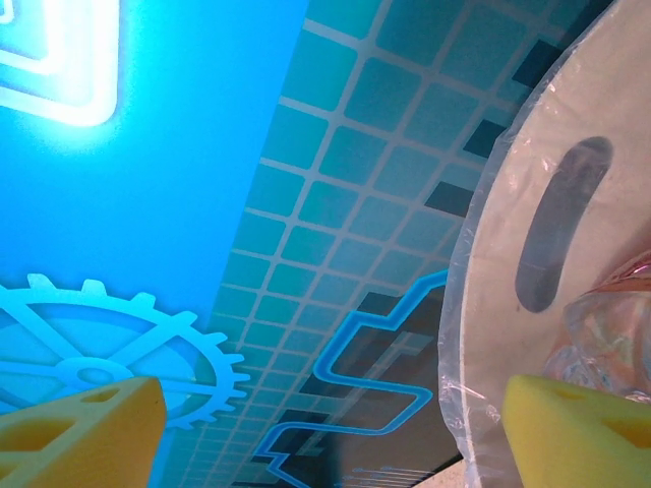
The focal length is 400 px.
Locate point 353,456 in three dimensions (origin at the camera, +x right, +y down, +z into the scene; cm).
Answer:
(3.8, 29.7, 56.2)

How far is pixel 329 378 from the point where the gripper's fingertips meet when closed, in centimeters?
32.5

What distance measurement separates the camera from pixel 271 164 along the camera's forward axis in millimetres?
226

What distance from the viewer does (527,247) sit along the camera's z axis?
0.185m

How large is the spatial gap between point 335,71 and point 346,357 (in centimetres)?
26.4

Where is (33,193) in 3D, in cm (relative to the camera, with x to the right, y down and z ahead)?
(-17.3, -3.2, 23.1)

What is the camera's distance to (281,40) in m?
0.180

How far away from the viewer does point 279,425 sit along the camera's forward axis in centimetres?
47.7

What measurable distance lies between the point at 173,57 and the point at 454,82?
0.446 feet

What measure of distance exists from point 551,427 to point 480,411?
0.103m

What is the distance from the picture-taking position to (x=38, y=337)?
0.329 metres

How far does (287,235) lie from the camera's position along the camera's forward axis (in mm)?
266

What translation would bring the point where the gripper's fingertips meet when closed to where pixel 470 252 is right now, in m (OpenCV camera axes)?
(0.066, -0.032, 0.093)

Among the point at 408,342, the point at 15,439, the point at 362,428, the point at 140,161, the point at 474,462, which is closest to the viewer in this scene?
the point at 15,439

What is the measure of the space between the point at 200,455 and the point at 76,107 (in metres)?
0.486

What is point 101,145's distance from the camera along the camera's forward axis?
21.3 cm

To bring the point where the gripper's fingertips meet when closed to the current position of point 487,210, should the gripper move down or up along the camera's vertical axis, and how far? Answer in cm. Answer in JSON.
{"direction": "up", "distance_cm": 5.2}

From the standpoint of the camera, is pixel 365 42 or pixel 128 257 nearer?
pixel 365 42

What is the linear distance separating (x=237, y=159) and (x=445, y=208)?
0.133m

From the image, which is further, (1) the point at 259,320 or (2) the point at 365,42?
(1) the point at 259,320

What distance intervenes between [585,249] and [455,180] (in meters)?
0.080

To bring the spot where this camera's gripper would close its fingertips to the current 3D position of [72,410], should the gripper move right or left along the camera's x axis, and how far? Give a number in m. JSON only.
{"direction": "left", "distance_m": 0.048}

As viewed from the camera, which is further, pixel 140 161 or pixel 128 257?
pixel 128 257

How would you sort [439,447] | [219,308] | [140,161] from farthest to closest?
[439,447] → [219,308] → [140,161]

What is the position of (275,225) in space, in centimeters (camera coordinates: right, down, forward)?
(-3.4, -1.5, 25.9)

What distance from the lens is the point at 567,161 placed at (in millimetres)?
176

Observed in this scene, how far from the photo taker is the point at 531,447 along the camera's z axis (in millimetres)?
83
